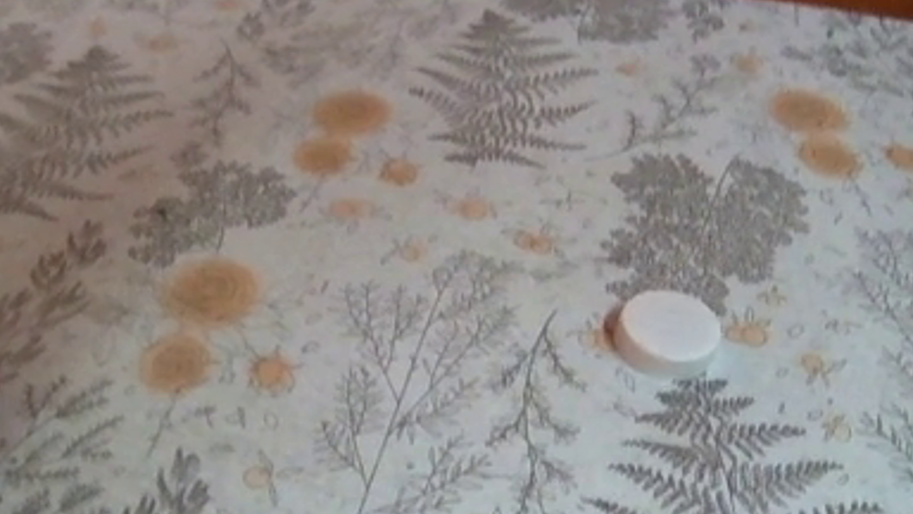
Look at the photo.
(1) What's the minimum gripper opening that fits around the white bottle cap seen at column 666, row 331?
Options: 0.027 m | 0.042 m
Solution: 0.042 m
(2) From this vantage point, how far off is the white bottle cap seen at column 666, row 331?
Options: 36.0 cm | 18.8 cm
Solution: 36.0 cm
